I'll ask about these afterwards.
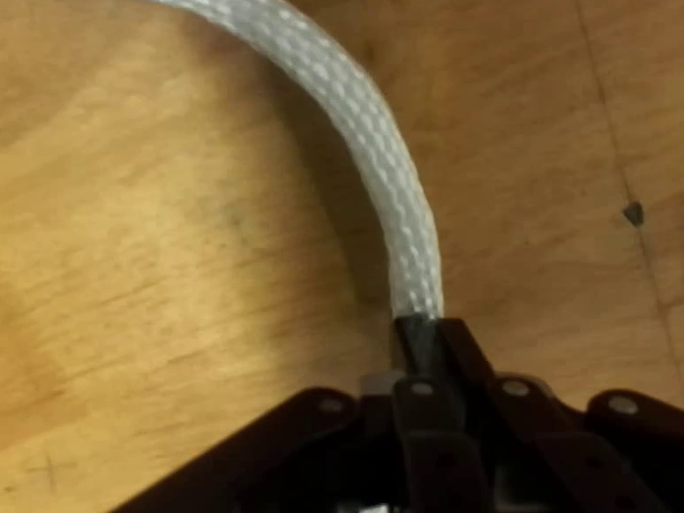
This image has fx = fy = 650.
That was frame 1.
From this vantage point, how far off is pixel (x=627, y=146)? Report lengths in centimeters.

17.0

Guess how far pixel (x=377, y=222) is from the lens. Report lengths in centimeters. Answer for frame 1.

17.5

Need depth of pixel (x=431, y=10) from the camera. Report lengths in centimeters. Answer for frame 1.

15.9

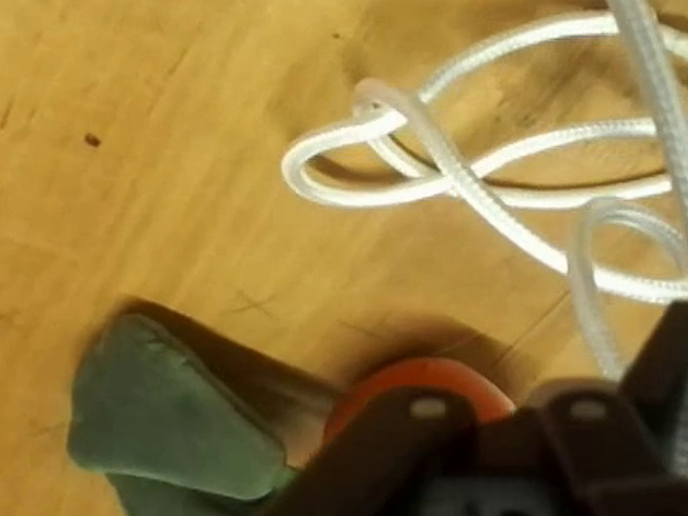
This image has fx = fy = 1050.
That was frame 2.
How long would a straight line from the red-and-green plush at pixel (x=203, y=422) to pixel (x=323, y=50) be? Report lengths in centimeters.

14.5

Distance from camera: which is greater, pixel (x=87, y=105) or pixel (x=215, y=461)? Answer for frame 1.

pixel (x=87, y=105)

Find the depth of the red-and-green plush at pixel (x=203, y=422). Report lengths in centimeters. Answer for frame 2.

38.1

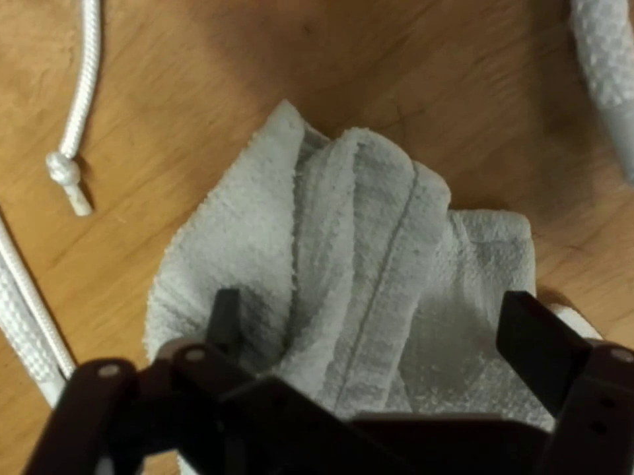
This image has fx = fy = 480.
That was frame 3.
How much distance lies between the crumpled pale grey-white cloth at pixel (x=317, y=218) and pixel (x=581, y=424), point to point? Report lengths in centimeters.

9.1

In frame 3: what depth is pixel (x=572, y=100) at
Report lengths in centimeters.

17.1

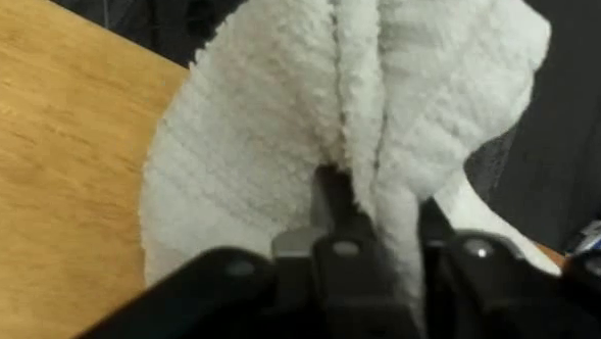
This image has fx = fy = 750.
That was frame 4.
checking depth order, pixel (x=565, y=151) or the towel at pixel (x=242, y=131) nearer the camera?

towel at pixel (x=242, y=131)

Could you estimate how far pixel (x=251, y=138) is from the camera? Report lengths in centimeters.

16.8

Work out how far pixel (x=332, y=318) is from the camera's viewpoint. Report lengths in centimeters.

10.3

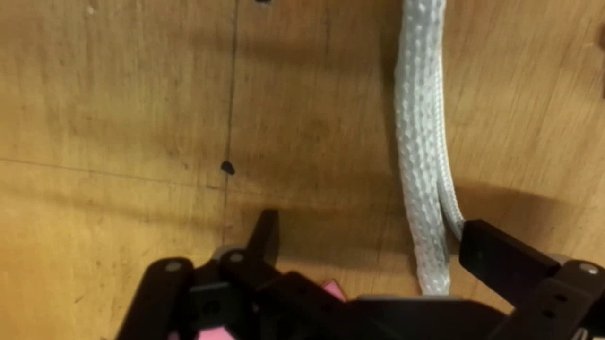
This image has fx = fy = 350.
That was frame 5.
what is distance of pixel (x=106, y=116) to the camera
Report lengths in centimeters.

14.3

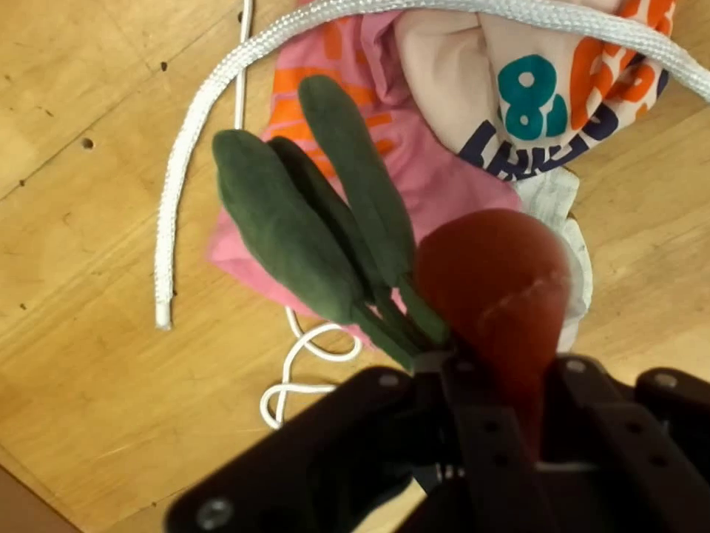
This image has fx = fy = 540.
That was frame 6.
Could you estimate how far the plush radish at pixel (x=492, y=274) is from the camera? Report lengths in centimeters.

14.1

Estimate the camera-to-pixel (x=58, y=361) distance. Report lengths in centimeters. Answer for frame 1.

18.5

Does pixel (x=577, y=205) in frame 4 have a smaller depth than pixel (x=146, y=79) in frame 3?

Nope

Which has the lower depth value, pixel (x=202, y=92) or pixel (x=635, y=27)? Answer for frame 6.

pixel (x=635, y=27)

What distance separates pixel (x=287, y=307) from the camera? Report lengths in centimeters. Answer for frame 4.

12.2

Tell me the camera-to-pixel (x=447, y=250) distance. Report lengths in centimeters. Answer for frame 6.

15.2

